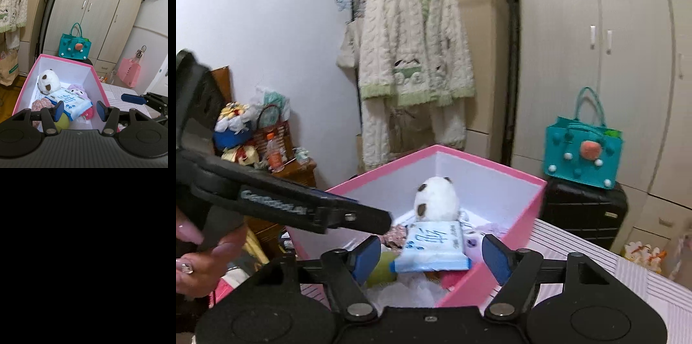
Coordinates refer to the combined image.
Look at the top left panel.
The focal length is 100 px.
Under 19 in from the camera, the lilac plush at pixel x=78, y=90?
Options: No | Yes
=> Yes
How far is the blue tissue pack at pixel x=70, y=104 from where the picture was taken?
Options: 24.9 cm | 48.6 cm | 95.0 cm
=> 24.9 cm
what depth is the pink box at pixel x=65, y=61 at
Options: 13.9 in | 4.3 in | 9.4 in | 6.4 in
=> 13.9 in
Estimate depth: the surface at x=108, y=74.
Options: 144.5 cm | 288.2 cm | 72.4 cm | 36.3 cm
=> 144.5 cm
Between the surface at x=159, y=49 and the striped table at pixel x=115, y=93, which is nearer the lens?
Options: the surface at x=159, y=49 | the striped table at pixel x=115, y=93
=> the striped table at pixel x=115, y=93
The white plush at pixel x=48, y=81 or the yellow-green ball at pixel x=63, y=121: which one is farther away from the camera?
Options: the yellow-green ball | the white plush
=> the white plush
